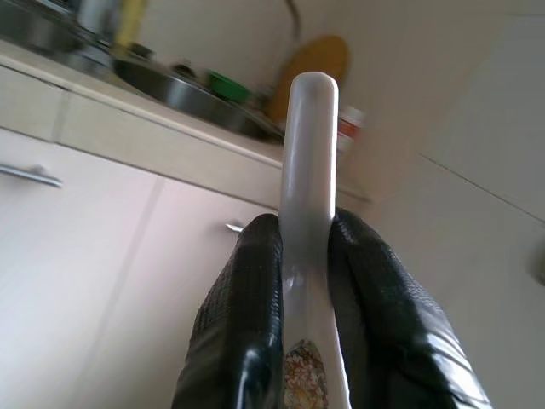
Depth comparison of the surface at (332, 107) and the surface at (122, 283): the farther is the surface at (122, 283).
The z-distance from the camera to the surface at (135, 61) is 79.5 cm.
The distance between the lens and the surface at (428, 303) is 6.4 cm.
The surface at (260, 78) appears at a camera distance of 101.7 cm.
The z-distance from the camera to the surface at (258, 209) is 58.1 cm.
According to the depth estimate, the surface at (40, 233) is 48.2 cm from the camera.
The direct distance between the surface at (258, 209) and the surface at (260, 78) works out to 57.4 cm.
